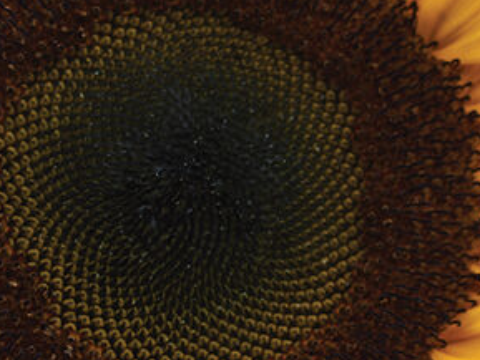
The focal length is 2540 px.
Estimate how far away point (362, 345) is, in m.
0.308
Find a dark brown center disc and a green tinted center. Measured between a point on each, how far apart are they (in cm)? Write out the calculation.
Dark brown center disc: at (153, 198), depth ~ 30.3 cm
Green tinted center: at (185, 194), depth ~ 30.2 cm
Offset in the image plane ~ 0.4 cm
Depth offset = 30.3 - 30.2 = 0.1 cm
Straight-line distance = sqrt(offset in the image plane**2 + depth offset**2) = sqrt(0.4**2 + 0.1**2) = 0.4 cm
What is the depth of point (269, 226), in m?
0.309
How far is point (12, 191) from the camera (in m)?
0.307
